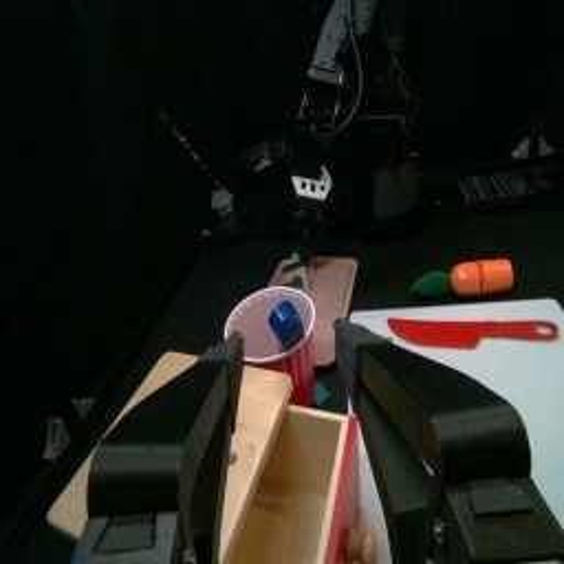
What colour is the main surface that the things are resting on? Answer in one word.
Black
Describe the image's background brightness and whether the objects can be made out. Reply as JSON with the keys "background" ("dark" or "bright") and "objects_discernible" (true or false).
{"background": "dark", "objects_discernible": true}
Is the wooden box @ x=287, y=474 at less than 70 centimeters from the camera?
yes
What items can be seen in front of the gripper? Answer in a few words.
Red cup with a blue object, toy carrot, red toy knife, white board, wooden box, brownish tray, another robot arm
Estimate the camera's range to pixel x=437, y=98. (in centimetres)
69.8 centimeters
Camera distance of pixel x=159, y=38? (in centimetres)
64.0 centimeters
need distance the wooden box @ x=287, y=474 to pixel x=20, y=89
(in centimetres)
43.7 centimeters
